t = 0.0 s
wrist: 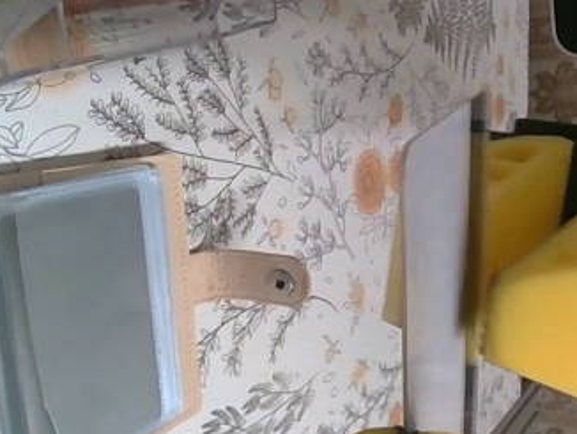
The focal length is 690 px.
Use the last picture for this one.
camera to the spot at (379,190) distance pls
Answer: 41.9 cm
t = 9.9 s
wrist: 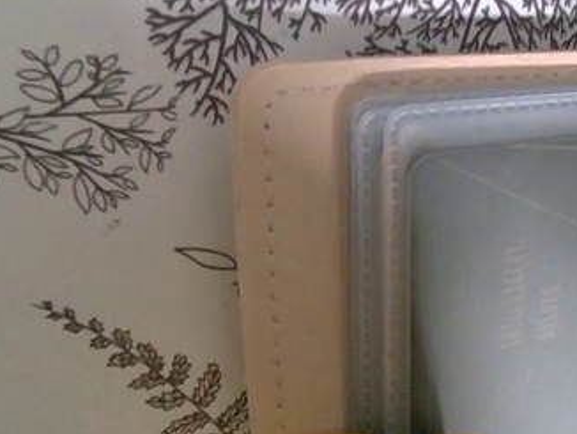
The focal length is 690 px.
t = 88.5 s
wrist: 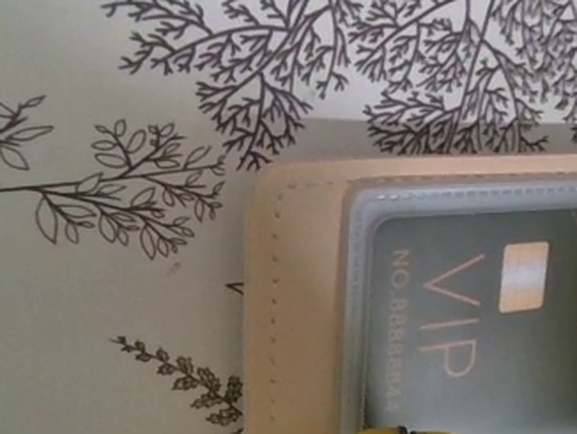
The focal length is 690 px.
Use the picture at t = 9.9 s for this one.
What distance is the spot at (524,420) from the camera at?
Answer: 9.4 cm
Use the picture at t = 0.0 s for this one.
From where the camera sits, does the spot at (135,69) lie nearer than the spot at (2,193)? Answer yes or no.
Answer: no
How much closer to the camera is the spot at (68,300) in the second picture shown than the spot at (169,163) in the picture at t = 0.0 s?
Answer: 18.0 cm
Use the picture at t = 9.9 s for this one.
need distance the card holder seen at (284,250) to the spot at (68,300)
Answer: 2.6 cm
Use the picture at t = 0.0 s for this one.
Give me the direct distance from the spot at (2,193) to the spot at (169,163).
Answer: 6.8 cm
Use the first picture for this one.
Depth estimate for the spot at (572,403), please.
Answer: 74.4 cm
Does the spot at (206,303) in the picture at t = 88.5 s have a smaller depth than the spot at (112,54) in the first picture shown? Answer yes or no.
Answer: yes
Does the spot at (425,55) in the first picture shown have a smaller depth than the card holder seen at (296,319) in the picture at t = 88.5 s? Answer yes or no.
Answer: no
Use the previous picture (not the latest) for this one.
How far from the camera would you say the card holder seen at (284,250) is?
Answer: 8.2 cm
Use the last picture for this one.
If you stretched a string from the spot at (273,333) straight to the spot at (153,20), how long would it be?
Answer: 4.4 cm
